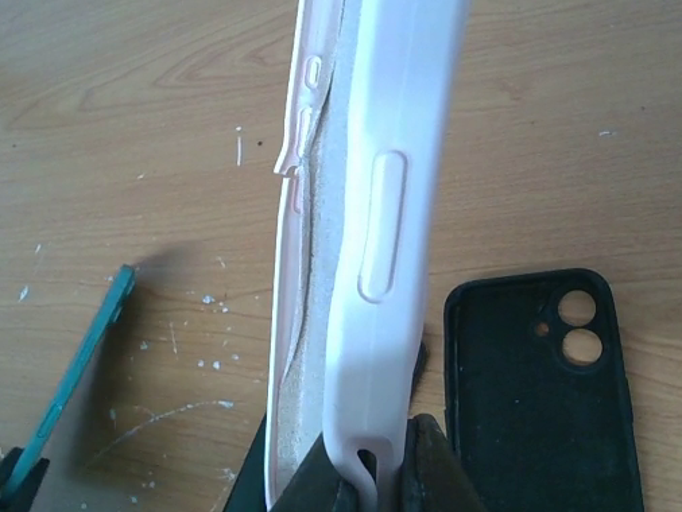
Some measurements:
Question: Which one is more in the foreground, the spot at pixel [484, 503] or the spot at pixel [74, 90]? Answer in JSON.
Answer: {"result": "spot at pixel [484, 503]"}

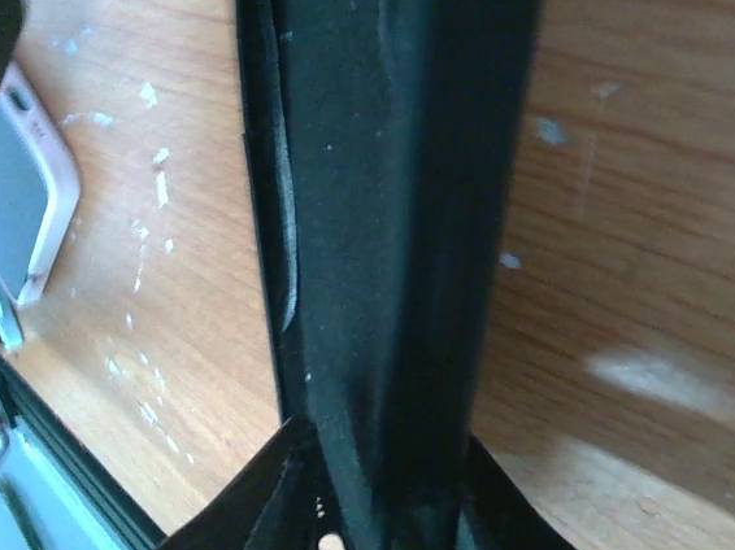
Question: Which one is more in the foreground, the spot at pixel [338, 257] or the spot at pixel [640, 17]? Answer in JSON.
Answer: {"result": "spot at pixel [640, 17]"}

